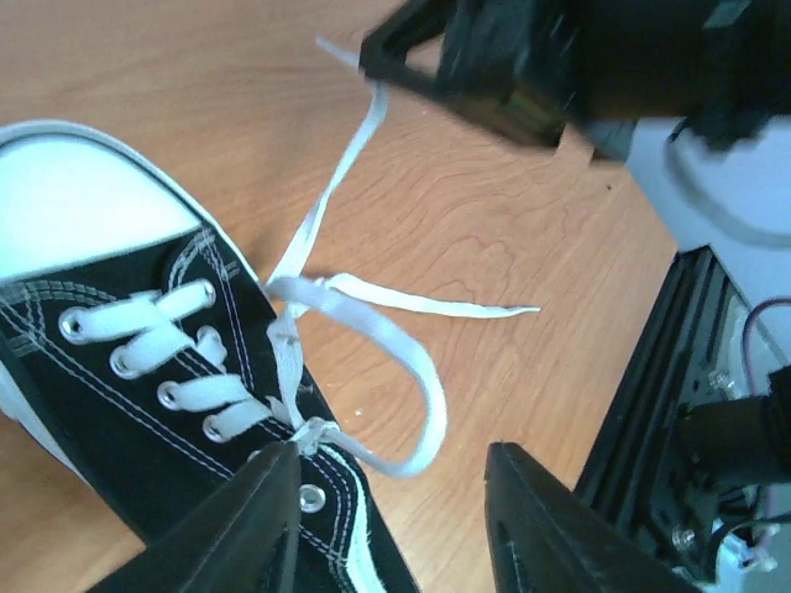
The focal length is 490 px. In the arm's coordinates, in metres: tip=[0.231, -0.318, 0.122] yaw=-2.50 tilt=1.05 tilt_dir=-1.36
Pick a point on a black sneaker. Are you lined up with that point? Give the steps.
Black sneaker: at (141, 334)
Going straight down, the gripper lands at: (213, 506)
Gap right in the picture: about -0.043 m
Gap up in the picture: about 0.042 m
Picture right, in the arm's axes = (cos(yaw), sin(yaw)) = (cos(-2.50), sin(-2.50)) = (-0.801, -0.598)
Picture up, in the arm's axes = (-sin(yaw), cos(yaw)) = (0.598, -0.801)
Move = gap right * picture right + gap up * picture up = -0.043 * (-0.801, -0.598) + 0.042 * (0.598, -0.801) = (0.060, -0.008) m
Goal = tip + move = (0.231, -0.318) + (0.060, -0.008) = (0.291, -0.326) m
Distance to move = sqrt(0.060^2 + (-0.008)^2) = 0.061 m
Lined up (within 0.02 m)? 0.061 >= 0.02, so no
